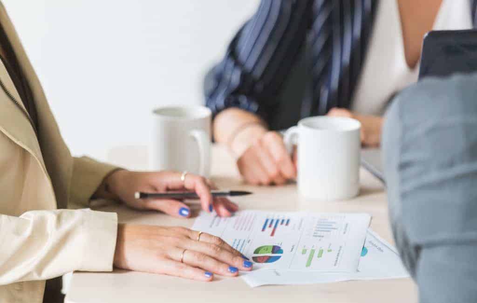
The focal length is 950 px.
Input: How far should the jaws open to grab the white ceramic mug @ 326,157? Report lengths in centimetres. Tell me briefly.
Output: Looks like 7.6cm.
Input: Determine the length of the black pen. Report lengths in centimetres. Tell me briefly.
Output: close to 13.8cm
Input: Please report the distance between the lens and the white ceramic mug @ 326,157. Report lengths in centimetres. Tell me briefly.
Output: The depth is 114.1cm.
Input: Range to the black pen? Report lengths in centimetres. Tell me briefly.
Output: 112.4cm from the camera.
